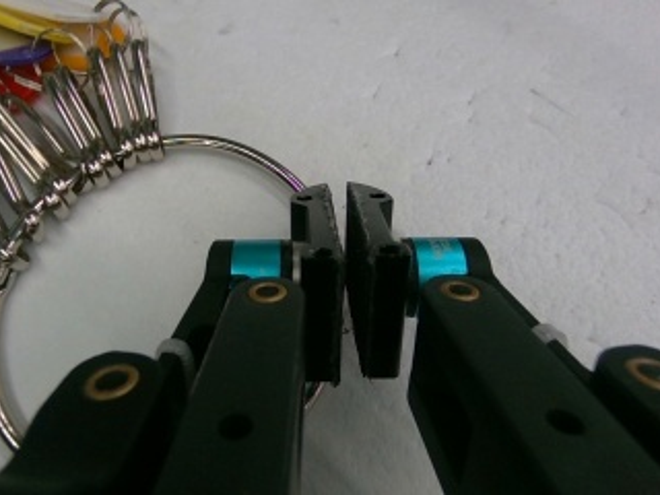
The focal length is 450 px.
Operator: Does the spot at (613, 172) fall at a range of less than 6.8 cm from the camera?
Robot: no
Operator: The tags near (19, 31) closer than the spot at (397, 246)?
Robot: no
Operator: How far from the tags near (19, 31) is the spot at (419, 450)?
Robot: My estimate is 151 mm.
